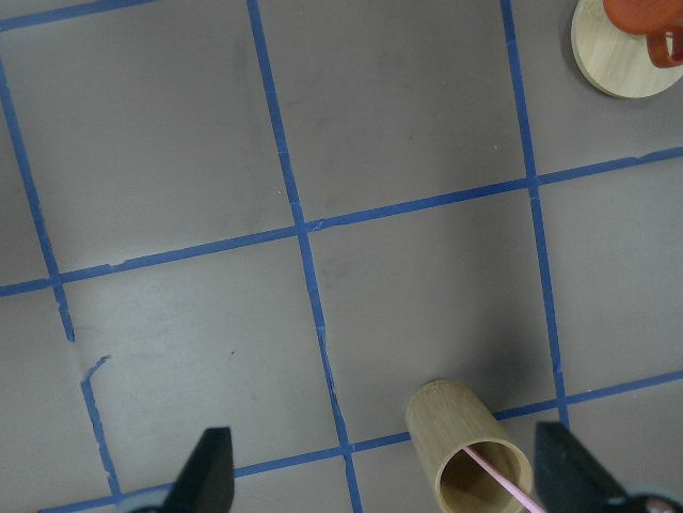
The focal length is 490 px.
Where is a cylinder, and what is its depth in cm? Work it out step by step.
Position in the image: (446, 417)
Opposite edges: (424, 468), (505, 434)
Size in pixels = sqrt((505 - 424)^2 + (468 - 434)^2) = 88 px
Physical size ≈ 7.7 cm
Depth = focal length * physical size / size in pixels = 490 * 7.7 / 88 = 42.9 cm
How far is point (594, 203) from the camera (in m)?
0.51
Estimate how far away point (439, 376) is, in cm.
52.3
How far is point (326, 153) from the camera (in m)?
0.49
